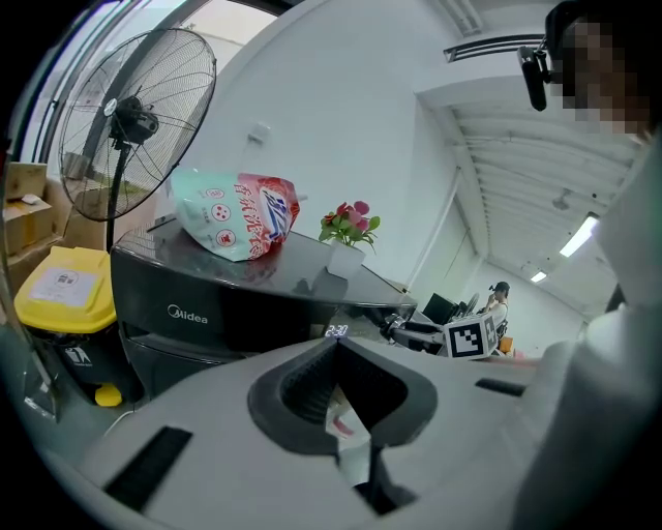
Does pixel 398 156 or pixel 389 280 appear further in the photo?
pixel 389 280

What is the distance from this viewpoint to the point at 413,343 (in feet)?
0.866

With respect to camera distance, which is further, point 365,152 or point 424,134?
point 424,134

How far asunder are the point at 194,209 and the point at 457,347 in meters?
0.409

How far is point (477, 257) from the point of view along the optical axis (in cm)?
389.4

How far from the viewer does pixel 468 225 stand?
2.669 metres

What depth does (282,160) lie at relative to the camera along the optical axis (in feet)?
2.447

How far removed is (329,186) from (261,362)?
1.016 meters

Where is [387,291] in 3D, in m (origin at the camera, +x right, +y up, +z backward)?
(0.140, -0.075, -0.389)

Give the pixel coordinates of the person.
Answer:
[500,299]

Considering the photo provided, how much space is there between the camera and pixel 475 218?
2.471 metres

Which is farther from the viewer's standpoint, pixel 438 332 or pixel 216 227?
pixel 438 332

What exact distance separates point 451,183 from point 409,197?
0.979 meters

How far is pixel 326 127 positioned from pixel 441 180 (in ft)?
4.876

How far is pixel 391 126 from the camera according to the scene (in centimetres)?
92.9

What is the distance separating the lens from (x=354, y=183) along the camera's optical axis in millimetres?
1003

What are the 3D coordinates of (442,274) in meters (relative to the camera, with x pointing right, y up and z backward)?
(2.177, -0.245, -2.762)

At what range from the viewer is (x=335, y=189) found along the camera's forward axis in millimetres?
962
